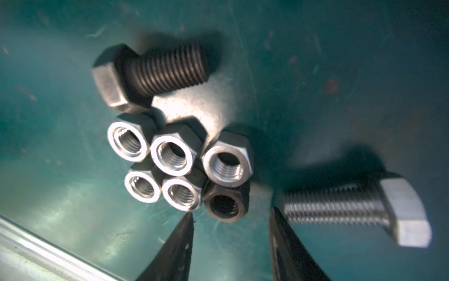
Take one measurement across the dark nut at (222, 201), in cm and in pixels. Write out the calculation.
Physical size ≈ 2.5 cm
Edges: (203, 201), (249, 202)
Size in pixels = sqrt((249 - 203)^2 + (202 - 201)^2) = 46 px
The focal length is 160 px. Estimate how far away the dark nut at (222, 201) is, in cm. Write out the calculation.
Distance = focal length * physical size / size in pixels = 160 * 2.5 / 46 = 8.7 cm
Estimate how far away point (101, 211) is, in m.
0.135
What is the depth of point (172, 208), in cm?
11.4
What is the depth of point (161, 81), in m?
0.062
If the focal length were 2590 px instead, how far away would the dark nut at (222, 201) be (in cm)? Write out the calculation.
Distance = focal length * physical size / size in pixels = 2590 * 2.5 / 46 = 140.8 cm
